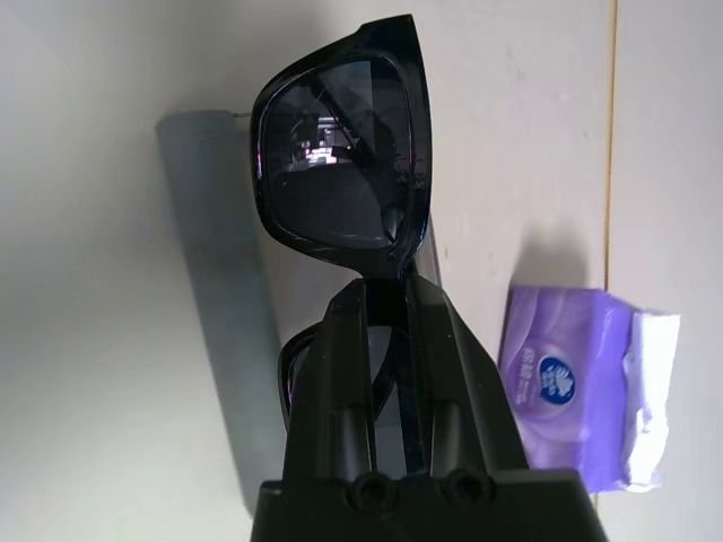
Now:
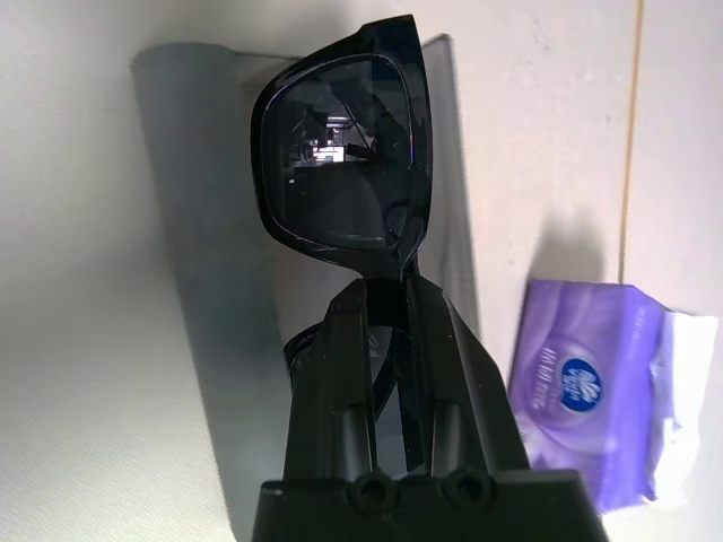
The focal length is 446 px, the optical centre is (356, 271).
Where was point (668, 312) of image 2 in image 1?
[636, 312]
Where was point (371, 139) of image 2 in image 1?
moved
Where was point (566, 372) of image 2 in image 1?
[544, 369]
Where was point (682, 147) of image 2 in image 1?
[666, 156]
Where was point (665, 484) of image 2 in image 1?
[639, 471]
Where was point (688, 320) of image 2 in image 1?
[654, 319]
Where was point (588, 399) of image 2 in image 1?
[562, 393]
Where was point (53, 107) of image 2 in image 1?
[95, 161]
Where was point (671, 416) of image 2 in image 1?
[642, 407]
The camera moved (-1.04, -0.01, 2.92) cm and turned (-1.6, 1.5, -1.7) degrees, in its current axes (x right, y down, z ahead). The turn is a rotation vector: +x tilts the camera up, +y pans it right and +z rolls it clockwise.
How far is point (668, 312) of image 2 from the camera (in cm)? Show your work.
Match in image 1: (636, 312)
Lens distortion: small
With the camera's turn undone = (636, 312) rotated by (1.6, -1.5, 1.7) degrees = (618, 307)
Disparity in x = 618 - 668 = -50 px
Pixels from centre = 618 - 356 = 262 px
Depth = (focal length * move right - pixels from centre * move ahead) / disparity = (446 * (-1.04) - 262 * 2.92) / (-50) = (-463.84 - 765.04) / (-50) = -1228.88 / (-50) = 24.6 cm
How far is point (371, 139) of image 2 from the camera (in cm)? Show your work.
Match in image 1: it moved, so can't triangulate
Depth: about 12.0 cm
